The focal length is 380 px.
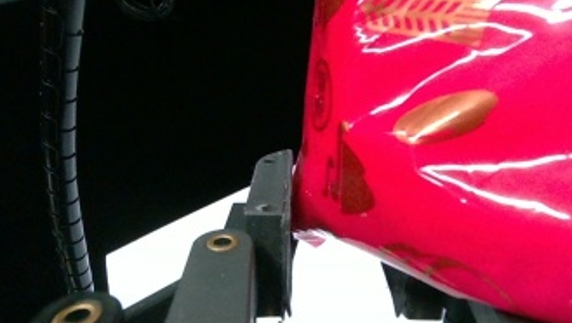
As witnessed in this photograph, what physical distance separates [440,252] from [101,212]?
87.6 cm

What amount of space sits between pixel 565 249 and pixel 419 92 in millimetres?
31

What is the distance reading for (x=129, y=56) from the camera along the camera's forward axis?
0.74 meters

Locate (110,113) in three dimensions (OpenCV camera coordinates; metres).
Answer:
(-0.352, -0.096, 0.763)

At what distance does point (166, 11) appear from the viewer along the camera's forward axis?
75.0cm

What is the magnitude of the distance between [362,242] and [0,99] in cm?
80.6

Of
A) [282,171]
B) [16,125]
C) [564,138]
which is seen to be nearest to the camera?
[564,138]

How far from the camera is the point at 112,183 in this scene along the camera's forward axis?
2.665ft

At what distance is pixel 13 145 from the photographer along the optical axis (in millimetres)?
709

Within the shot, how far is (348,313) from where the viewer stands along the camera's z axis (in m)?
0.25

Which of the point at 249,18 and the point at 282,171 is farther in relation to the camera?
the point at 249,18

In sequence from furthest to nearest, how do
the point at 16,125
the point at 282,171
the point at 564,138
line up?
1. the point at 16,125
2. the point at 282,171
3. the point at 564,138

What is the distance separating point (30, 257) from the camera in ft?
2.65

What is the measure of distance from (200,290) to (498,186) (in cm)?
4.9

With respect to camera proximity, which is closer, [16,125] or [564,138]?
[564,138]

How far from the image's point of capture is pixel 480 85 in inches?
2.19

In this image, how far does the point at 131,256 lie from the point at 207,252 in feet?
1.11

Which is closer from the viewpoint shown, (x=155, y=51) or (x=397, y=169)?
(x=397, y=169)

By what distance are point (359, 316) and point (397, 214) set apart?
7.97 inches

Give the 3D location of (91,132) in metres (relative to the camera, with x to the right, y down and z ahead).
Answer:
(-0.388, -0.058, 0.760)

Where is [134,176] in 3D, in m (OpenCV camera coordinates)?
(-0.327, 0.032, 0.828)

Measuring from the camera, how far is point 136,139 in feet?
2.64

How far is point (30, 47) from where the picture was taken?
0.67 meters
